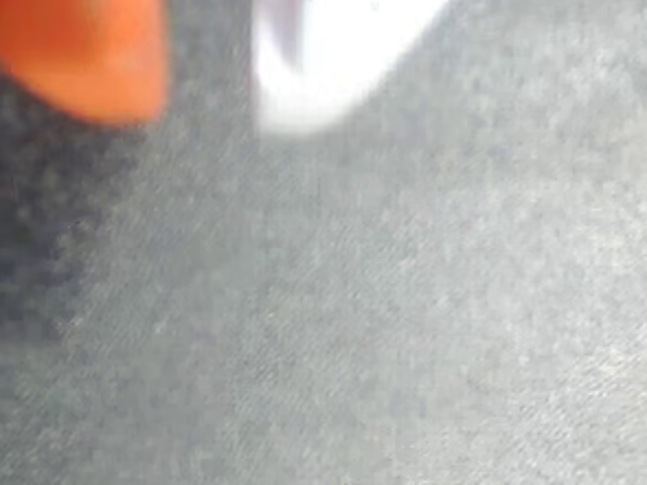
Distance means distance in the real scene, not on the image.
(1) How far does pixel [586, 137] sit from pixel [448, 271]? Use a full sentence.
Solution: The 3D distance between pixel [448, 271] and pixel [586, 137] comes to 16 millimetres.
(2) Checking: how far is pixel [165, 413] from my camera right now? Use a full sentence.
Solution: The depth of pixel [165, 413] is 108 millimetres.
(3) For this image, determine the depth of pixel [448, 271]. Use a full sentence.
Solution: From the viewpoint of this photo, pixel [448, 271] is 112 millimetres away.
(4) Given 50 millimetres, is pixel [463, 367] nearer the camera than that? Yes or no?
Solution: No
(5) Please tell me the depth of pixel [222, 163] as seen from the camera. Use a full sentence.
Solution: Pixel [222, 163] sits 111 millimetres from the camera.
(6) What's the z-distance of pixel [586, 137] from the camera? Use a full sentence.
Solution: Looking through the camera, pixel [586, 137] is about 115 millimetres away.
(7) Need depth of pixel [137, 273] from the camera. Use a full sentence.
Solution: Pixel [137, 273] appears at a camera distance of 109 millimetres.
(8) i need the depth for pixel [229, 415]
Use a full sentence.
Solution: Measured from the camera, pixel [229, 415] is 109 millimetres away.
